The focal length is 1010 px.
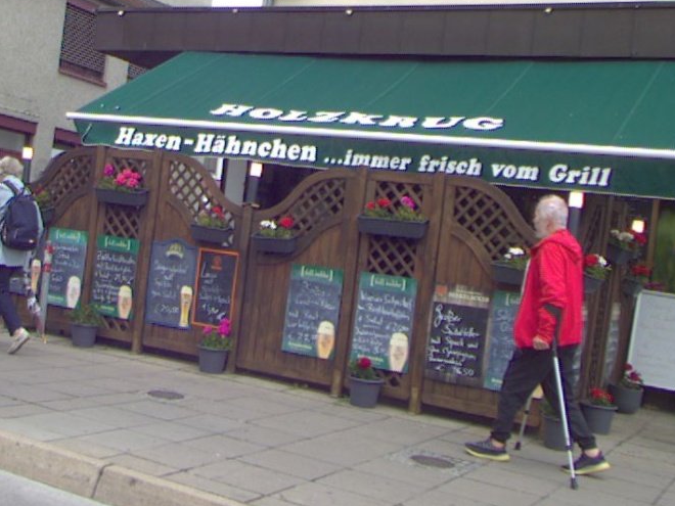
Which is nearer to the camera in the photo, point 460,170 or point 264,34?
point 460,170

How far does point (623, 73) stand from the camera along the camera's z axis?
31.9 ft

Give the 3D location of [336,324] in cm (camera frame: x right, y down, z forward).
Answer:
(-3, 58, 863)

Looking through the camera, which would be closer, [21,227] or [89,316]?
[21,227]

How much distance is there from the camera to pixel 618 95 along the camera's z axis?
922 centimetres

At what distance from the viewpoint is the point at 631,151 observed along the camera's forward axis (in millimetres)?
7958

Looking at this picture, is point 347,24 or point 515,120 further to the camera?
point 347,24

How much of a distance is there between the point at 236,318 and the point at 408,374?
164cm

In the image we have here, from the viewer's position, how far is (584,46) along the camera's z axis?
10.1 metres

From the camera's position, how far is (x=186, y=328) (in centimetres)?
934

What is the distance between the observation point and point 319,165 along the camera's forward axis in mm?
8921

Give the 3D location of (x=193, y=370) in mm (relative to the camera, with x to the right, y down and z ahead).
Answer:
(-1310, 1020, 9013)

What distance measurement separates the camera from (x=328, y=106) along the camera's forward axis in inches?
384

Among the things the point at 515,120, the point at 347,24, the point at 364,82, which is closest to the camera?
the point at 515,120

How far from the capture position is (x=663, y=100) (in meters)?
8.89

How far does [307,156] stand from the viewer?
9003 mm

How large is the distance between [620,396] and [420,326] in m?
2.58

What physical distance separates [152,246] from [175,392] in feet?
6.93

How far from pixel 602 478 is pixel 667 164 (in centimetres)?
234

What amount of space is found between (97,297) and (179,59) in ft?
10.6

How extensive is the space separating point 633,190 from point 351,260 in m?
2.24

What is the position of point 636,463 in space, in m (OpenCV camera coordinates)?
(2.08, 1.44, 7.63)

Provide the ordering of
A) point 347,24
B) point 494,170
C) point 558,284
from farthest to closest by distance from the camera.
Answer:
point 347,24 > point 494,170 > point 558,284
